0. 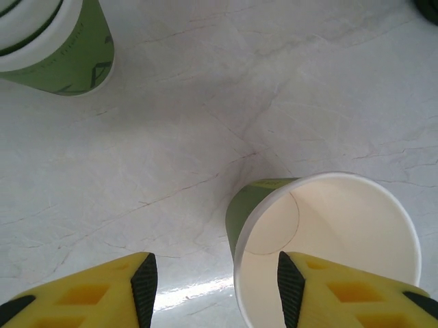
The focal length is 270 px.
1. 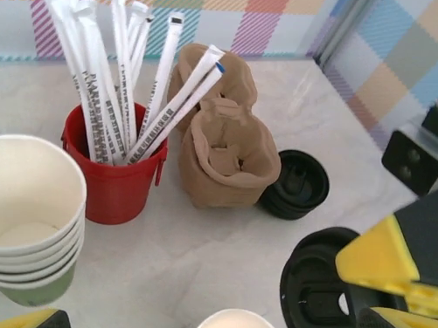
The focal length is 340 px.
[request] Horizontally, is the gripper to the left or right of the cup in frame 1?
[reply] right
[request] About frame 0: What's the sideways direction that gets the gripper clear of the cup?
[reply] left
